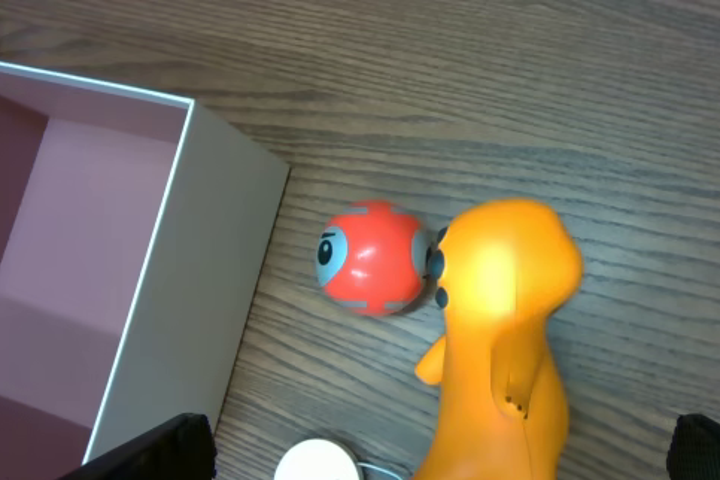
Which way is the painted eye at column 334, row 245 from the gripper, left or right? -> Left.
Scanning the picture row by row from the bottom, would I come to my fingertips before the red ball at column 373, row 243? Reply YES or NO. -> YES.
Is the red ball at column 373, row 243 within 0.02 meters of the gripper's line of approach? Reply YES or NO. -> NO.
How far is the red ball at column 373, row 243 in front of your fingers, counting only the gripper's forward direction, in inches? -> Around 5.4 inches.
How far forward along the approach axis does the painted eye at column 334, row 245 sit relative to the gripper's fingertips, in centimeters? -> Around 13.9 centimeters.
